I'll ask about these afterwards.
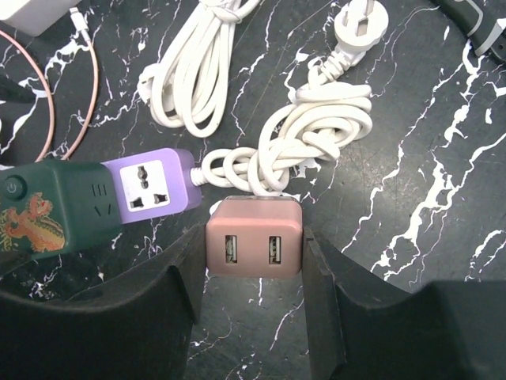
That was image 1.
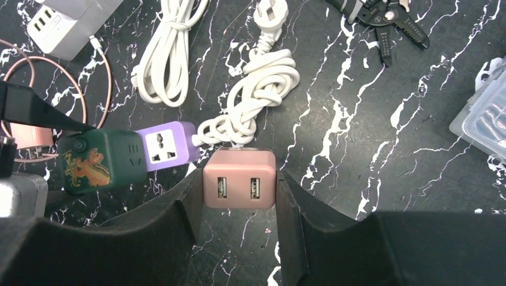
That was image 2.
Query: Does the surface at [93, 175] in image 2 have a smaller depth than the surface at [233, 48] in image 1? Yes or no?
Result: Yes.
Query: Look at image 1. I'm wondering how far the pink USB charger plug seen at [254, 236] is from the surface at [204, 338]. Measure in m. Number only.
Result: 0.190
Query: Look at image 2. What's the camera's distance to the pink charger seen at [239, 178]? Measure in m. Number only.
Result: 0.140
